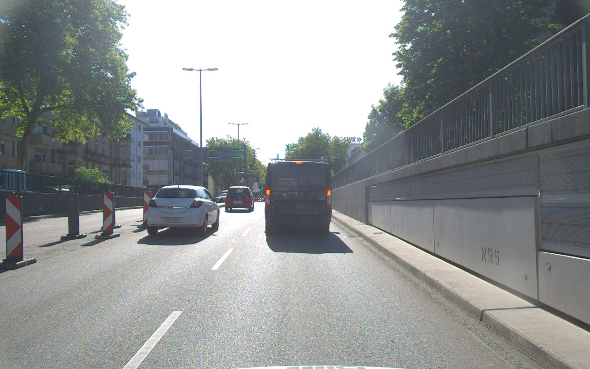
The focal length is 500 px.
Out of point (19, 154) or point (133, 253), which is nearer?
point (133, 253)

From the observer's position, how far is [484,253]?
24.0 feet

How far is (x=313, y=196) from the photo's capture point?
1445cm

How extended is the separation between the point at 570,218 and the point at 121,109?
4218cm

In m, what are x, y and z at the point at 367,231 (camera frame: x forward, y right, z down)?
(15.09, 2.05, 1.44)

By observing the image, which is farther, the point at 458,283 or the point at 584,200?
the point at 458,283

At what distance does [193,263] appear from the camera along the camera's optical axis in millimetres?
9616

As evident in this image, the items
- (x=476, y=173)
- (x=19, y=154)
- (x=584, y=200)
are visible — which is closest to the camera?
(x=584, y=200)

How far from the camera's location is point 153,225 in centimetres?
1351

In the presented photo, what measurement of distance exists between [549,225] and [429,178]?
4675 mm

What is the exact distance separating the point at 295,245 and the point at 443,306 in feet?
21.5

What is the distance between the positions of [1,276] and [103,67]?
111 ft

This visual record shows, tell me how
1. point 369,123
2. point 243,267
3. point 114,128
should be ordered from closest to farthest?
point 243,267
point 114,128
point 369,123

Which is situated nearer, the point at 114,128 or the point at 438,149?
the point at 438,149

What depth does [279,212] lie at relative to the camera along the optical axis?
47.5ft

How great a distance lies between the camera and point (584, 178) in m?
4.93

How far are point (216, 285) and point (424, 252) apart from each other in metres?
4.64

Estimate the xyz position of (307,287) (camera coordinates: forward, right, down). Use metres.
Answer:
(7.47, 0.12, 1.52)

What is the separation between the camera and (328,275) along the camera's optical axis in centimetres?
850

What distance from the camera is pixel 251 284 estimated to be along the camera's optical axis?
7.68m

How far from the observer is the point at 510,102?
7.04m

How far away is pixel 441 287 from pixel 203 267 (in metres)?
4.32

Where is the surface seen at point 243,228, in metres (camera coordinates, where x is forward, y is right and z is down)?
(17.63, -2.00, 1.58)
